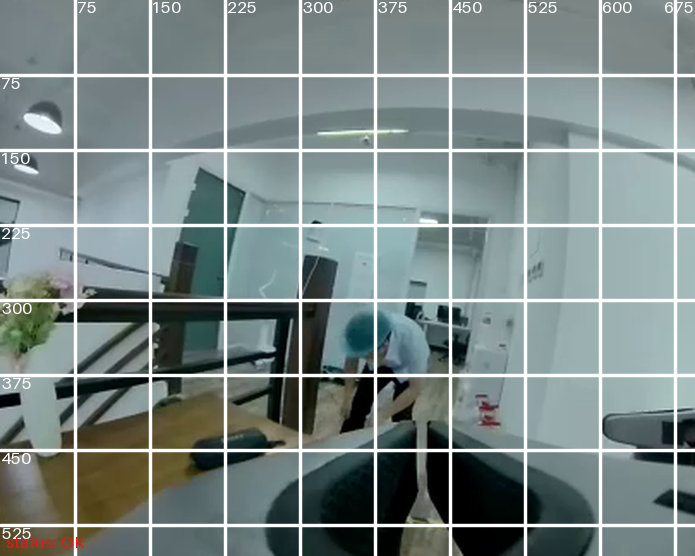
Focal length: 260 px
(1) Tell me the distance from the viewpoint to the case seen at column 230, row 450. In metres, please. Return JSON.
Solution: {"estimate_m": 0.44}
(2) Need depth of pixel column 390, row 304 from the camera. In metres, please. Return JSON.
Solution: {"estimate_m": 3.16}
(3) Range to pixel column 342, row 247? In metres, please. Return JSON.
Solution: {"estimate_m": 3.53}
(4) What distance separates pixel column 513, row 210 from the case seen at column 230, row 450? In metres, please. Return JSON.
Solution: {"estimate_m": 3.27}
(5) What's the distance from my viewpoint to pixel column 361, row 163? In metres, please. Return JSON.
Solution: {"estimate_m": 3.51}
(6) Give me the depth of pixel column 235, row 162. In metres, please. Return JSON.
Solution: {"estimate_m": 3.49}
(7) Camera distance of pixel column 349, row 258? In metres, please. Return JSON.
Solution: {"estimate_m": 3.47}
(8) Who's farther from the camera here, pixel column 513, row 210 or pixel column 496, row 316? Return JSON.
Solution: {"estimate": "pixel column 513, row 210"}
